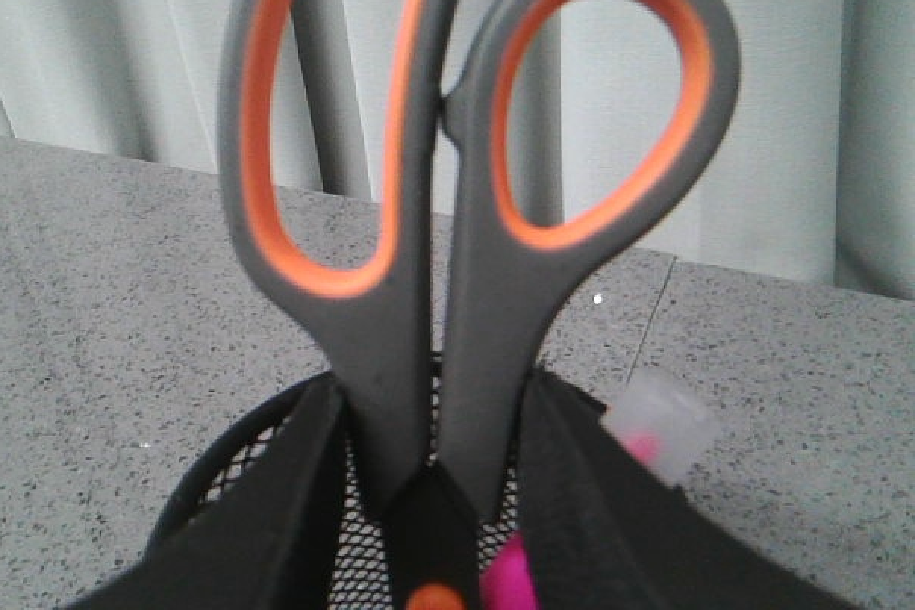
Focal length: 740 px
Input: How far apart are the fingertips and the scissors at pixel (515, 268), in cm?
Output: 3.4 centimeters
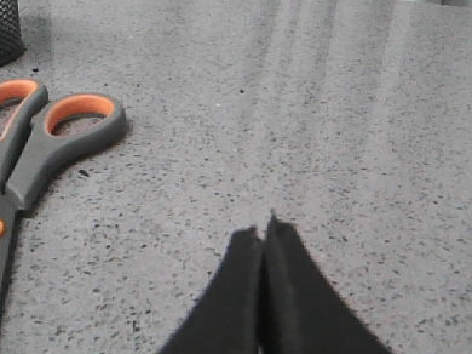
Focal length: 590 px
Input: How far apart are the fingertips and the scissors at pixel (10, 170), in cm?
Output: 17.6 centimeters
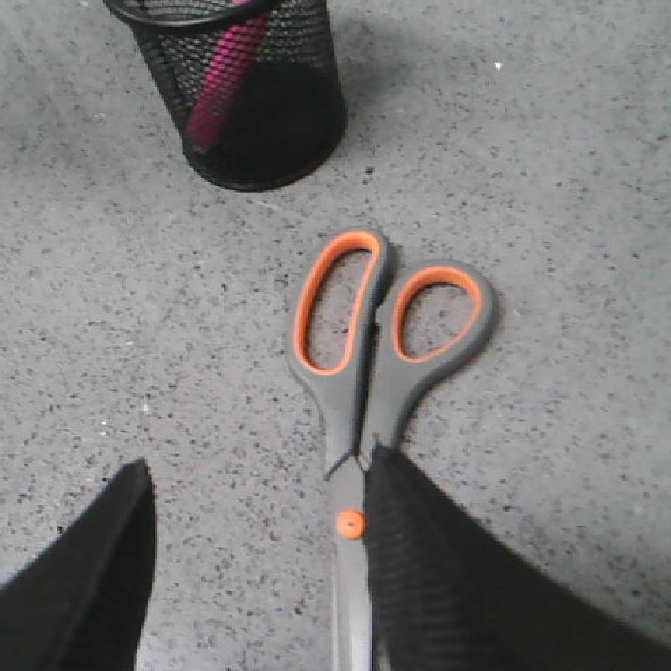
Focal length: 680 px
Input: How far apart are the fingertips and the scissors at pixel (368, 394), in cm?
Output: 14.5 centimeters
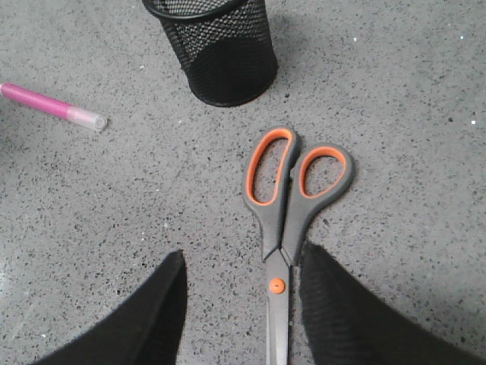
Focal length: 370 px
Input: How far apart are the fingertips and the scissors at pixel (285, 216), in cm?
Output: 14.5 centimeters
